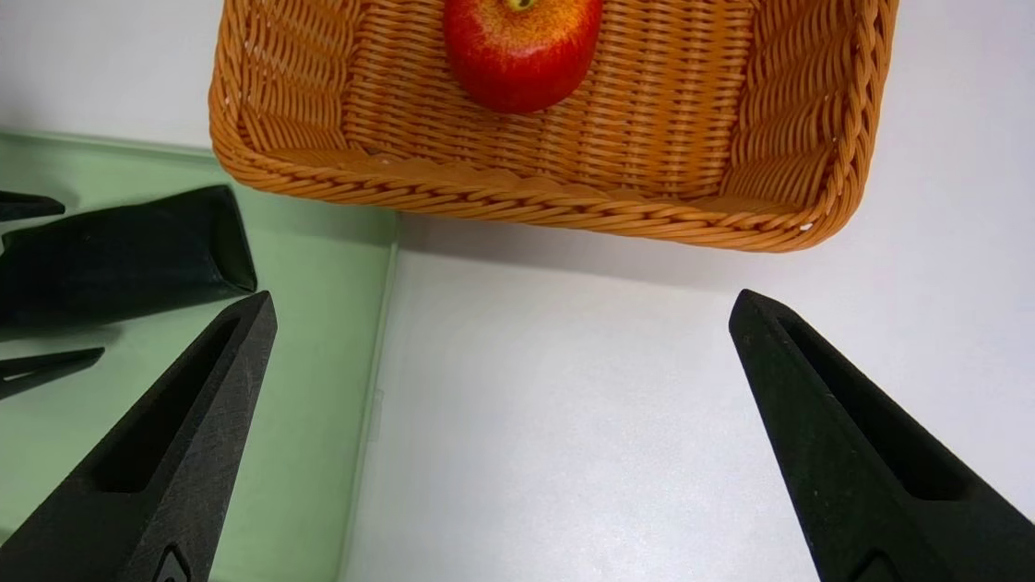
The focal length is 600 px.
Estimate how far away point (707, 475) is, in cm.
33.2
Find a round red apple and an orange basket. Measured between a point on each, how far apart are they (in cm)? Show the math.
Round red apple: pixel (520, 42), depth: about 27.3 cm
Orange basket: pixel (705, 144), depth: about 32.4 cm
Difference across the image: about 11.1 cm
Depth difference = 32.4 - 27.3 = 5.1 cm
Straight-line distance = sqrt(difference across the image^2 + depth difference^2) = sqrt(11.1^2 + 5.1^2) = 12.2 cm
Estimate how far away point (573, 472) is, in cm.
34.2
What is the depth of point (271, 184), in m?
0.282
